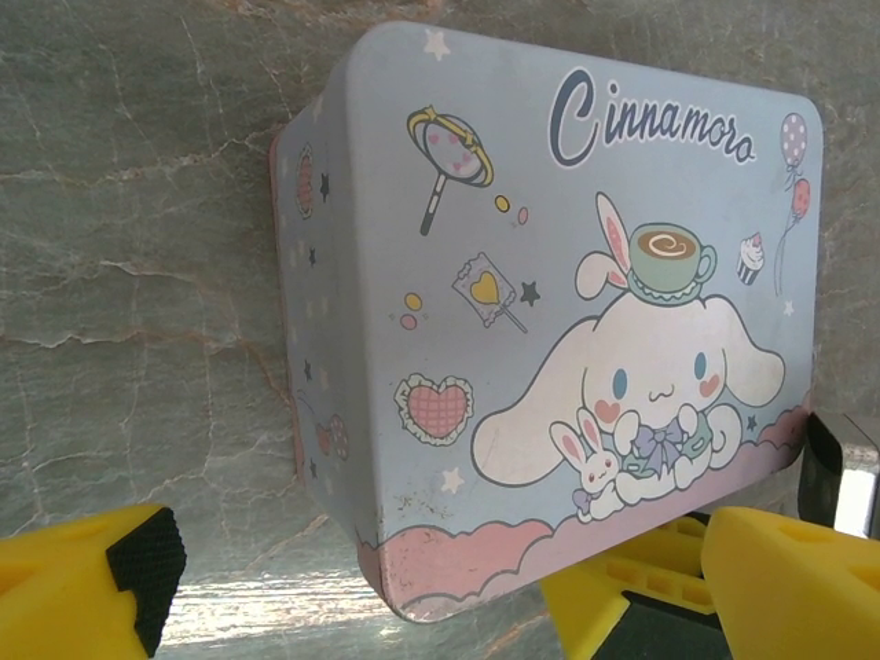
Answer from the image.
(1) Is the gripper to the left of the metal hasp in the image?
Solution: Yes
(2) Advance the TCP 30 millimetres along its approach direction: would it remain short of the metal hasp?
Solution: Yes
